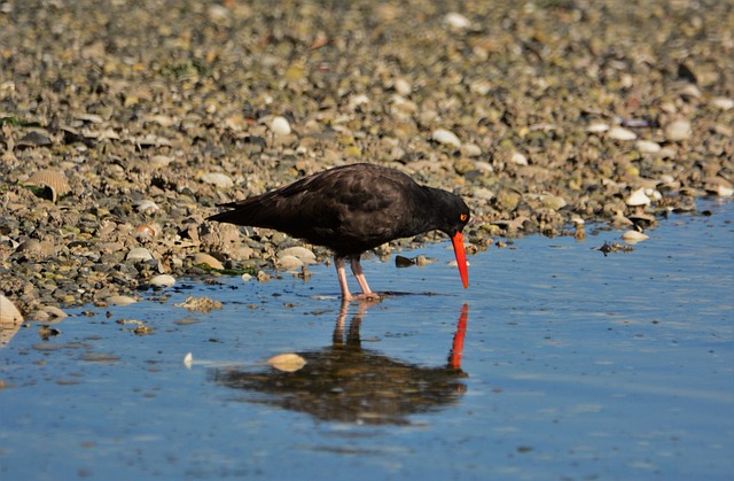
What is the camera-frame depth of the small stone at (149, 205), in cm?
1019.5
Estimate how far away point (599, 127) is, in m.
14.930
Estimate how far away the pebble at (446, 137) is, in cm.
1374.6
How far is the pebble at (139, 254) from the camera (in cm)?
902.3
